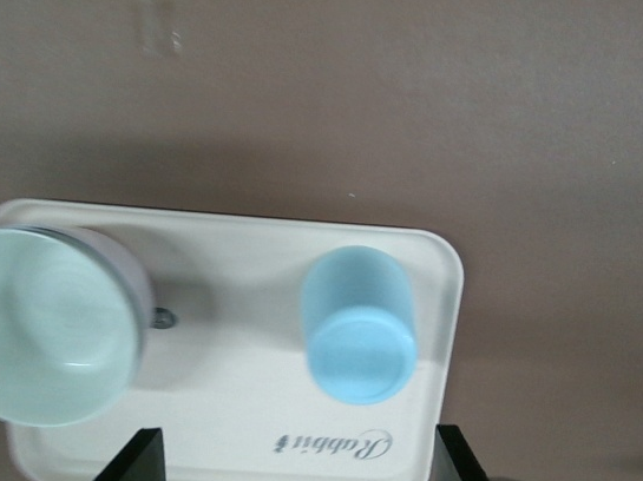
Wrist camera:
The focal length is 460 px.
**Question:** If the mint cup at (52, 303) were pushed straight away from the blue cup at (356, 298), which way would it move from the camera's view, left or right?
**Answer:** Left.

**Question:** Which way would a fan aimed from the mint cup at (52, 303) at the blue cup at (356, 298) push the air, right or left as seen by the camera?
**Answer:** Right.

